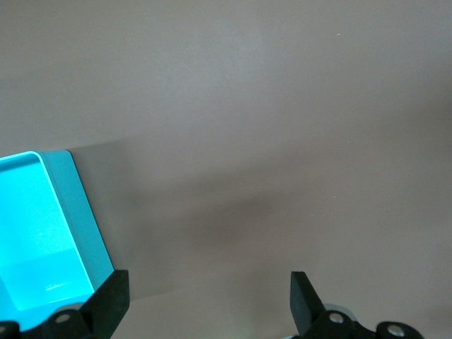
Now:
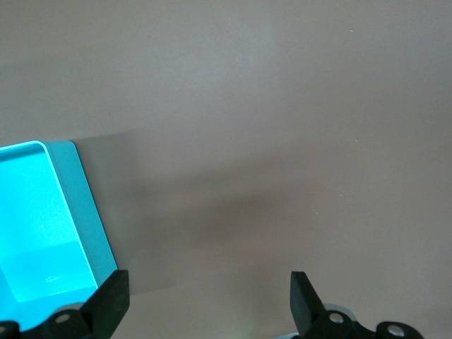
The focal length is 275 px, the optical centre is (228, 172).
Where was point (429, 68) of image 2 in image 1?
[417, 68]
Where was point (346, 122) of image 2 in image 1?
[337, 124]
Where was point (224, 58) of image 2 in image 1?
[215, 64]
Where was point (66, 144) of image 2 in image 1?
[61, 153]
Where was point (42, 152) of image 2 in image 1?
[38, 162]
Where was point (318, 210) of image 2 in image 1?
[313, 212]
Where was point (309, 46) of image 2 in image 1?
[298, 51]
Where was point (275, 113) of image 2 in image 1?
[267, 117]
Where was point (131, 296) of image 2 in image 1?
[131, 299]
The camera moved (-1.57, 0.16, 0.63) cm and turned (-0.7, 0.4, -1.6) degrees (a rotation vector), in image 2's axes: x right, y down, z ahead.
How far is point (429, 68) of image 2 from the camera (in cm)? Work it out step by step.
Same point in image 1: (417, 68)
Lens distortion: small
Corrected for the turn = (417, 68) rotated by (0.7, -0.4, 1.6) degrees = (418, 70)
Disparity in x = 418 − 429 = -11 px
Pixels from centre = 418 − 228 = 190 px
Depth = (focal length × move right − pixels from centre × move ahead) / disparity = (275 × (-1.57) − 190 × 0.63) / (-11) = (-431.75 − 119.7) / (-11) = -551.45 / (-11) = 50.1 cm
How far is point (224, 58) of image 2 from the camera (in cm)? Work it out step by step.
Same point in image 1: (215, 64)
Lens distortion: small
Corrected for the turn = (215, 64) rotated by (0.7, -0.4, 1.6) degrees = (216, 60)
Disparity in x = 216 − 224 = -8 px, too small to triangulate
Estimated depth ≈ 48.4 cm
